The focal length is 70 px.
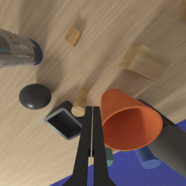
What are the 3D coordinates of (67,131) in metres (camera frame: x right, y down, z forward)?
(-0.076, 0.116, 0.221)

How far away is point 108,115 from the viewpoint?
0.10m

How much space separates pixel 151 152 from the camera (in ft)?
0.57

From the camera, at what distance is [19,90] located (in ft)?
0.61

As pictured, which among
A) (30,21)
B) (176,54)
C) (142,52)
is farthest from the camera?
(176,54)

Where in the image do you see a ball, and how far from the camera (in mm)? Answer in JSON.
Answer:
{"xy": [35, 96], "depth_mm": 139}

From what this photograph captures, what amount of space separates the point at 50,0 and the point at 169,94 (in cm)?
32.4

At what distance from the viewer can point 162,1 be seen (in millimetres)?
126

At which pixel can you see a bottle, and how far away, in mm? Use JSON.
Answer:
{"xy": [169, 144], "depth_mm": 104}

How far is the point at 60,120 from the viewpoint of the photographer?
8.74 inches

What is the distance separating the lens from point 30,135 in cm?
25.2

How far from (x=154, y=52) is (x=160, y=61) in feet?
0.06

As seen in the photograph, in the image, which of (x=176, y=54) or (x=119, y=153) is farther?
(x=119, y=153)

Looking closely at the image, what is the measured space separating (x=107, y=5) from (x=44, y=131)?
353mm

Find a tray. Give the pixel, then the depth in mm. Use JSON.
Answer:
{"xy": [64, 121], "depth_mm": 225}

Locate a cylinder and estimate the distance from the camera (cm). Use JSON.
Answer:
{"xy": [80, 103], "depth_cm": 11.9}

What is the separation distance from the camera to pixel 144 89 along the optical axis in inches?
7.50

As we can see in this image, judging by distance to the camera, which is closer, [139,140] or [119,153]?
[139,140]

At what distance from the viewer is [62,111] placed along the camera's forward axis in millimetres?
210

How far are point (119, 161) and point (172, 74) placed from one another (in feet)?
6.47

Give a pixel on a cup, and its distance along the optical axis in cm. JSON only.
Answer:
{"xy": [127, 122], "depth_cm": 16.5}

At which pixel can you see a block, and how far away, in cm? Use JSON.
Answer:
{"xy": [145, 62], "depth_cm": 11.9}

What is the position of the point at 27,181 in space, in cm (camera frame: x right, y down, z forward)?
(-34.2, 46.6, 39.2)
